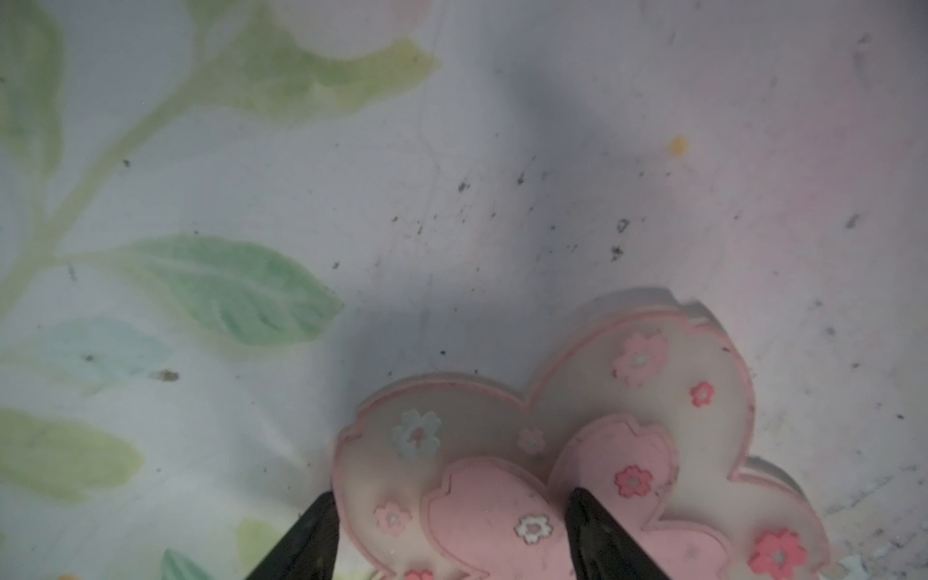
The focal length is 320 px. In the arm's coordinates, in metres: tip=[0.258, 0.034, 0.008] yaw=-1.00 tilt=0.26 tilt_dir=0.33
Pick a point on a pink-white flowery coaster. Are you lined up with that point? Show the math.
Pink-white flowery coaster: at (501, 506)
Spot straight below the gripper: (449, 499)
Gap right in the picture ≈ 0.014 m
Gap up in the picture ≈ -0.003 m
Picture right, in the arm's axes = (cos(yaw), sin(yaw)) = (cos(-1.00), sin(-1.00)) = (0.540, -0.841)
Picture up, in the arm's axes = (-sin(yaw), cos(yaw)) = (0.841, 0.540)
Move = gap right · picture right + gap up · picture up = 0.014 · (0.540, -0.841) + (-0.003) · (0.841, 0.540) = (0.005, -0.013) m
Goal = tip + move = (0.258, 0.034) + (0.005, -0.013) = (0.263, 0.021) m
Distance to move = √(0.005² + (-0.013)²) = 0.014 m
Lined up (within 0.02 m)? 0.014 < 0.02, so yes
